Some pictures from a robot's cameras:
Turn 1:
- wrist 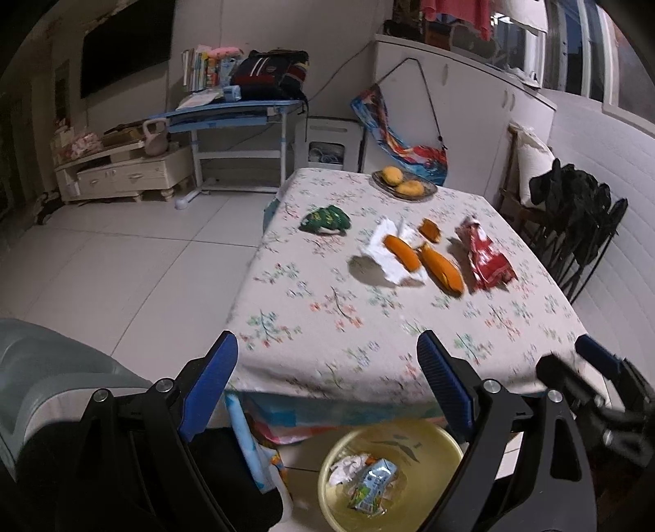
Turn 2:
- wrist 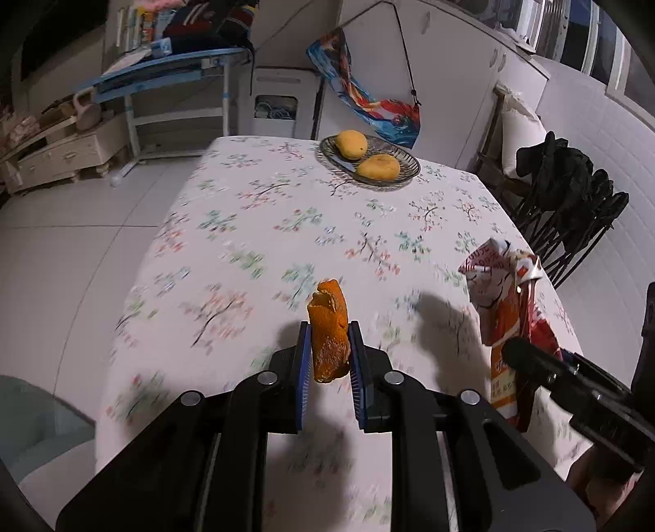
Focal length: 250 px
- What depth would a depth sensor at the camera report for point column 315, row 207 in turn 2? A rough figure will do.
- Its depth is about 27 centimeters.
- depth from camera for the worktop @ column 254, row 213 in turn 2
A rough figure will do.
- The camera is 25 centimeters from the worktop @ column 254, row 213 in turn 2.
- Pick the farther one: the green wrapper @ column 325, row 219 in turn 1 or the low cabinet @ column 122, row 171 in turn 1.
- The low cabinet is further.
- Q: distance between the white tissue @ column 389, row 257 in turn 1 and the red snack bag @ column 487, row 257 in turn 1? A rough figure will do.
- Roughly 16 centimeters in a straight line.
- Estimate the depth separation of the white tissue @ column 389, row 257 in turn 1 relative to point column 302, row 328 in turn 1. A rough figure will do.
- Just about 10 centimeters.
